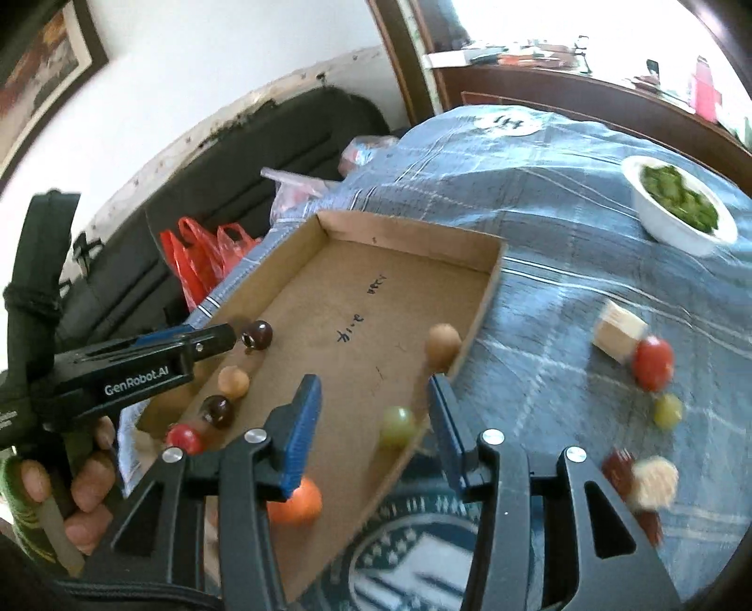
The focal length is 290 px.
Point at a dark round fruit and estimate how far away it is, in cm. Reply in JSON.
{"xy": [256, 335], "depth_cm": 22.3}
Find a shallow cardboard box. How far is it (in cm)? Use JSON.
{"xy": [409, 240], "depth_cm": 24.8}
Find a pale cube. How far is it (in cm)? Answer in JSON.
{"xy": [616, 332], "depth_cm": 13.0}
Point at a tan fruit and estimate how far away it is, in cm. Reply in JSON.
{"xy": [442, 343], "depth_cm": 17.0}
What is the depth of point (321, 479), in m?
0.15
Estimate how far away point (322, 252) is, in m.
0.30
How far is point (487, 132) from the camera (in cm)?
37.6
